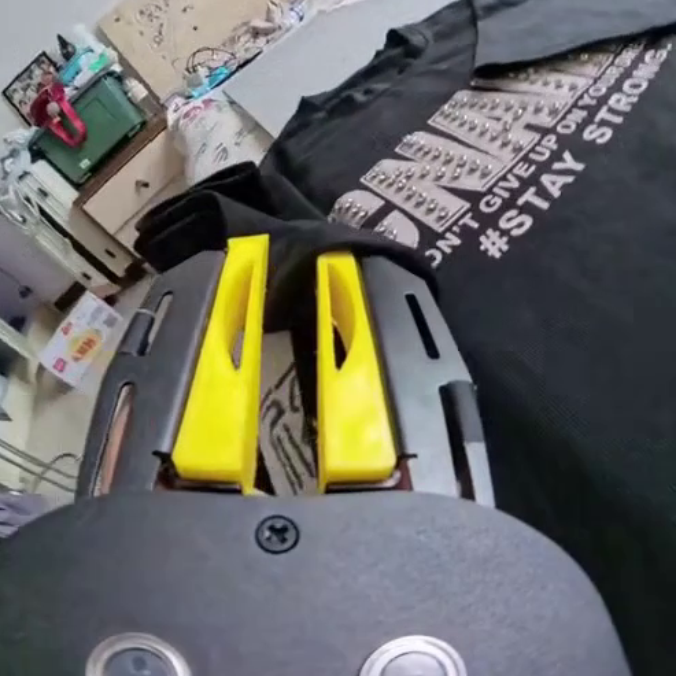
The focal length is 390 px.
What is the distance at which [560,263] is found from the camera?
204 mm

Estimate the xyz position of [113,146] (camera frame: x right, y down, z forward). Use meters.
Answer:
(-1.241, -1.004, 1.681)

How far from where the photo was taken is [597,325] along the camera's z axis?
0.18 metres

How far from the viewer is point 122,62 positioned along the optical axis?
1639mm

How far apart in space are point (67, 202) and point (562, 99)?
2.19m

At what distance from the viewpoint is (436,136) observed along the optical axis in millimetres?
324

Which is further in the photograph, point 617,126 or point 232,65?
point 232,65

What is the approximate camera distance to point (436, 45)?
0.43m

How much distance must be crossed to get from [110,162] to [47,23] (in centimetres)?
111.0

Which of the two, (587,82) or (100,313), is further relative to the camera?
(100,313)

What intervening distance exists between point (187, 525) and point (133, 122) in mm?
2286

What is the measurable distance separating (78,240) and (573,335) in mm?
2251

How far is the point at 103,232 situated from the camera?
1793mm

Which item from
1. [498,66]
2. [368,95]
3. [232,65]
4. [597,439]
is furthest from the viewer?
[232,65]

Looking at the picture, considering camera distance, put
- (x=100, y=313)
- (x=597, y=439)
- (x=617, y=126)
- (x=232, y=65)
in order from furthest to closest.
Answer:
(x=100, y=313) > (x=232, y=65) > (x=617, y=126) > (x=597, y=439)

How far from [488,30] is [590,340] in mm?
439

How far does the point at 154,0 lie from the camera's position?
1.50 metres

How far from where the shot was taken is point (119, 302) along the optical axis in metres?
1.97

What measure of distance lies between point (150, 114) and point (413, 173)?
7.162ft

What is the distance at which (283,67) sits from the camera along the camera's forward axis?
893 mm

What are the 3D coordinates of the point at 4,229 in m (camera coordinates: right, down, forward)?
(-2.241, -0.587, 1.889)

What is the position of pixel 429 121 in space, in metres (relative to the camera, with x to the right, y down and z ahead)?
(0.100, -0.212, 0.342)
